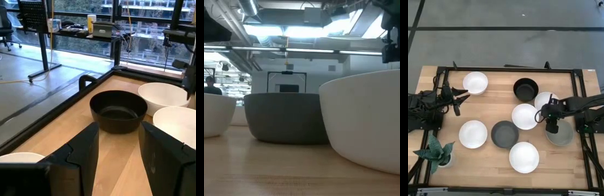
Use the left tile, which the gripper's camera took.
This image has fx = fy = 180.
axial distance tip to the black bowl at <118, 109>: 41.6 centimeters
